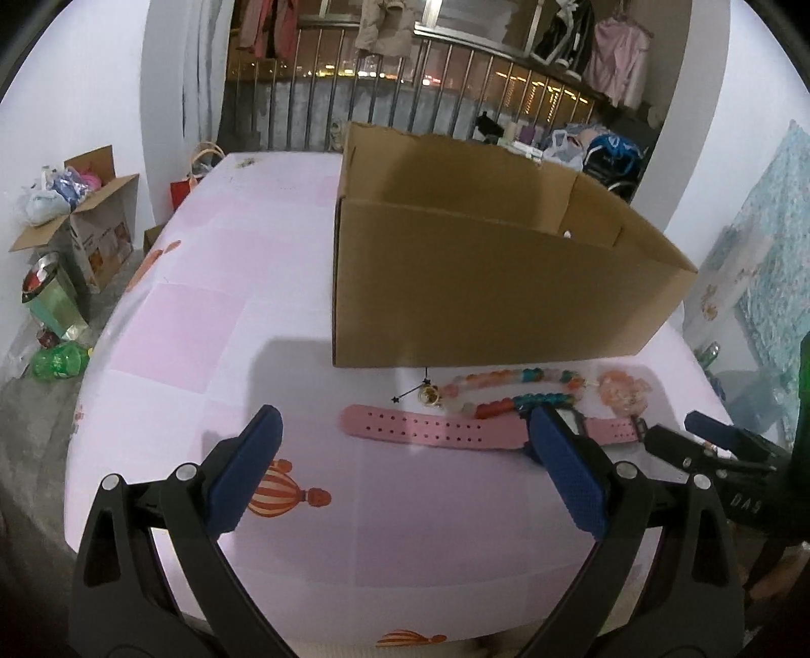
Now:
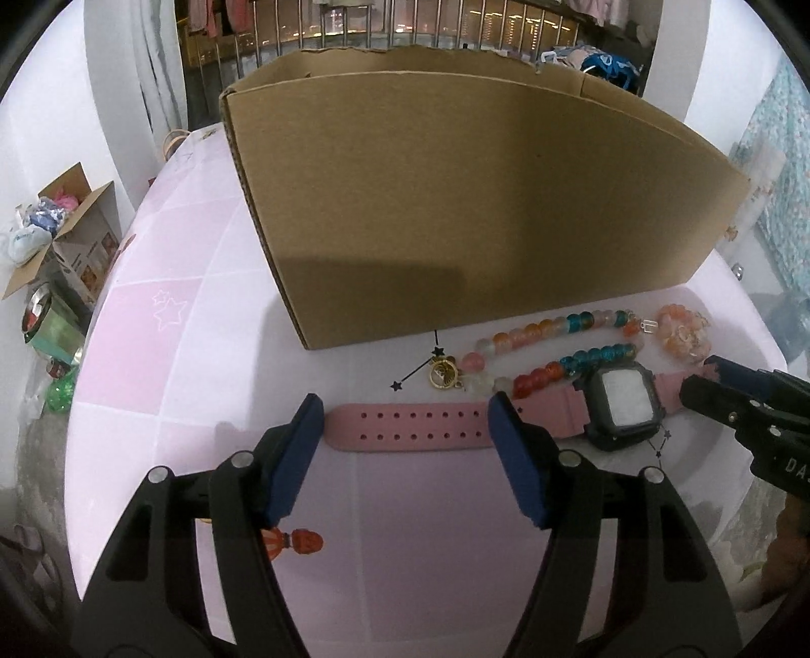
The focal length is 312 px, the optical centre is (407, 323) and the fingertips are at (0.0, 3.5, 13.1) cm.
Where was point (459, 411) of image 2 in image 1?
[436, 421]
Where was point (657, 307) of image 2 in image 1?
[602, 371]
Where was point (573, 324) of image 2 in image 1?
[526, 375]
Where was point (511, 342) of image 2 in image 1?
[479, 381]
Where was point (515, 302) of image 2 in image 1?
[490, 356]
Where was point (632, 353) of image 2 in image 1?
[571, 401]
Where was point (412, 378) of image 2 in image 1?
[407, 396]
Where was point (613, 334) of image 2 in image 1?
[558, 386]
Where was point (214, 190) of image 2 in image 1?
[259, 223]
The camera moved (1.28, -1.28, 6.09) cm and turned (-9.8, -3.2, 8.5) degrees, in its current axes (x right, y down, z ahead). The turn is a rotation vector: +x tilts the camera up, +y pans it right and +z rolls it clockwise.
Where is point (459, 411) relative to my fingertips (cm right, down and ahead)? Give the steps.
In image 1: (436, 421)
Lens distortion: small
Corrected for the turn = (436, 421) rotated by (9.8, 3.2, -8.5) degrees = (462, 359)
Shift in y = 359 - 411 = -52 px
Pixels from centre = 359 - 323 = 36 px
Depth = (focal length * move down - pixels from centre * move ahead) / shift = (312 * (-1.28) - 36 * 6.09) / (-52) = (-399.36 - 219.24) / (-52) = -618.6 / (-52) = 11.9 cm
Right of the camera ~ 2.1 cm
Down from the camera ~ 3.5 cm
Offset = (right, down, depth) - fingertips = (2.1, 3.5, 11.9) - (0.0, 3.5, 13.1) = (2.1, 0.0, -1.2) cm
If I closed now, would that point be between the fingertips? maybe
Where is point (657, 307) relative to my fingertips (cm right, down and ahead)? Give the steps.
In image 1: (602, 371)
Lens distortion: too large to triangulate
Depth ~ 16.8 cm
Right of the camera ~ 17.8 cm
Down from the camera ~ -1.1 cm
Offset = (right, down, depth) - fingertips = (17.8, -1.1, 16.8) - (0.0, 3.5, 13.1) = (17.8, -4.6, 3.7) cm
If I closed now, would that point be between the fingertips? no
